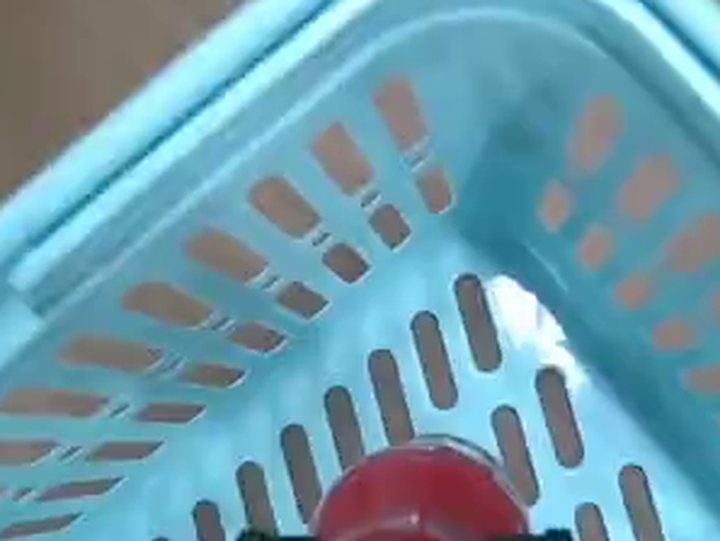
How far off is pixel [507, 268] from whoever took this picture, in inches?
14.0

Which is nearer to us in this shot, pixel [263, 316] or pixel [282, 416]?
pixel [263, 316]

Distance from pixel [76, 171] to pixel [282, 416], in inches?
7.3

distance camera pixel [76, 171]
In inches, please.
7.6

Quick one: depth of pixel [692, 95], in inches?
7.1

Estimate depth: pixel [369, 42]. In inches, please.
7.9

